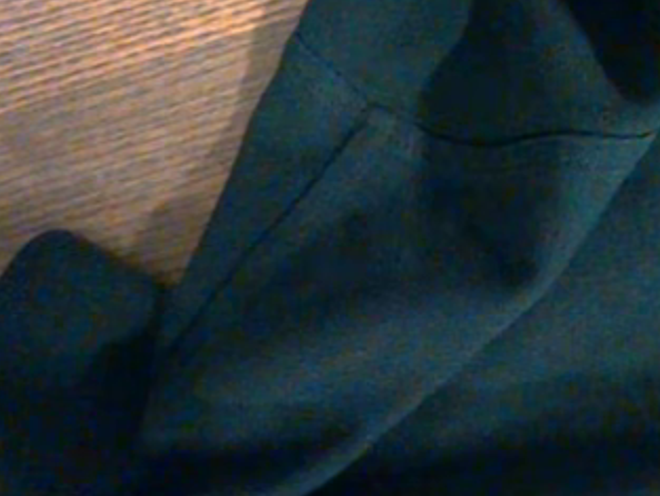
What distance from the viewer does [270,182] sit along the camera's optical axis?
0.605 feet

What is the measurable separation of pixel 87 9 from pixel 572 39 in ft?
0.411

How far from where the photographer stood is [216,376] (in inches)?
7.09

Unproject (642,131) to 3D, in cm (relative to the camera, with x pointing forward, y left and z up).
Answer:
(16.6, -7.9, 3.0)

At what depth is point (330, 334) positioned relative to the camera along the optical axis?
0.176m

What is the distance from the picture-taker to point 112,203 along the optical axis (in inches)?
7.52

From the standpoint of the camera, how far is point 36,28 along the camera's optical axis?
0.193 meters

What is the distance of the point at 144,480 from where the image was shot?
0.183m

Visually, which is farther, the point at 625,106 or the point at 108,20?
the point at 108,20

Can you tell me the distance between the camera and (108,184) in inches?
7.53

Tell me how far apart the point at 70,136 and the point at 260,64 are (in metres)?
0.053

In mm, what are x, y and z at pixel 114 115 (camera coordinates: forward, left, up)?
(191, 55, 34)

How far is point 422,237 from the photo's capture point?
0.178m

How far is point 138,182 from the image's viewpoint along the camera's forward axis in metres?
0.190

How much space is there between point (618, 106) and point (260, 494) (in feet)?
0.443

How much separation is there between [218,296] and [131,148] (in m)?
0.045

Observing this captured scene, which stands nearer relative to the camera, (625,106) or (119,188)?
(625,106)

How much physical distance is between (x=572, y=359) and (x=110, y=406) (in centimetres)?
12.3

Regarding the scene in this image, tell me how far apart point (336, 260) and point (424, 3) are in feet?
0.233

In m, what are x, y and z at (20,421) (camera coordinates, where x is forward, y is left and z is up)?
(0.190, 0.080, -0.045)
